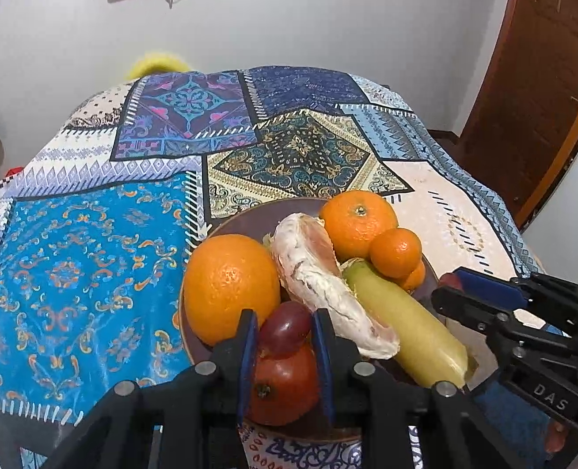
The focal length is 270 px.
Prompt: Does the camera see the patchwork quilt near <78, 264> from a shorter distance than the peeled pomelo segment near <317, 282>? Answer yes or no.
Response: No

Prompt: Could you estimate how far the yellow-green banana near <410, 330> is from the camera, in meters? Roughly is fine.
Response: 0.14 m

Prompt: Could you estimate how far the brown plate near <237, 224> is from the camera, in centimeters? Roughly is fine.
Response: 22 cm

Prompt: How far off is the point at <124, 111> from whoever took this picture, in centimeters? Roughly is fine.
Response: 32 cm

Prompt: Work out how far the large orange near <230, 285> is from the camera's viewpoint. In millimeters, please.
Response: 127 mm

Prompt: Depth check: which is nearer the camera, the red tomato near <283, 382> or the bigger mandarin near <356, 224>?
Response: The red tomato

